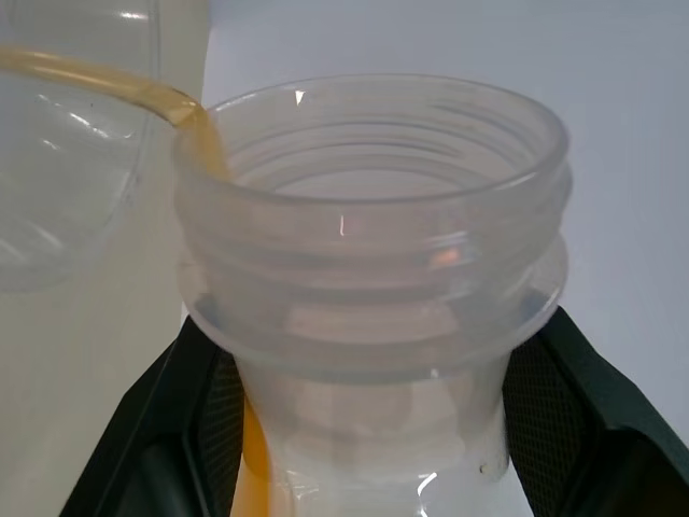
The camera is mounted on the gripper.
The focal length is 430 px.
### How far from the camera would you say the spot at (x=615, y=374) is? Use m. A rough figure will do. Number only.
0.06

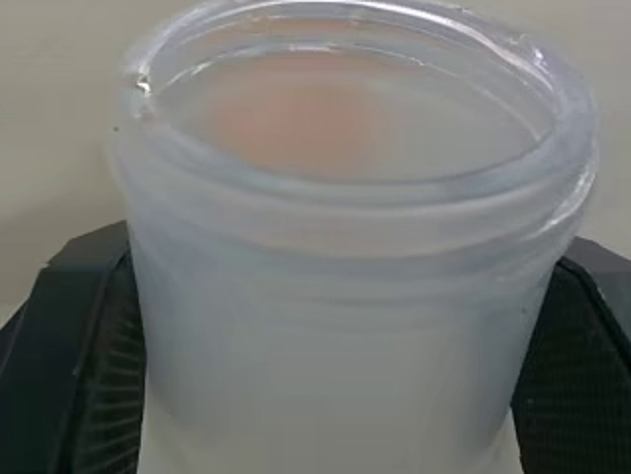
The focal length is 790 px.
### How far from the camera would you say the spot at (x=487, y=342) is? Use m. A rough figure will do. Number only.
0.07

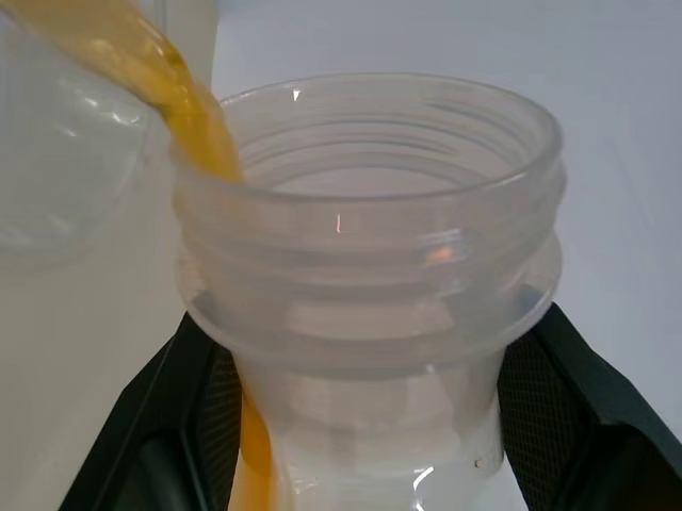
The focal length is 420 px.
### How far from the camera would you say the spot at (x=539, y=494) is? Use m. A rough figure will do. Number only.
0.07

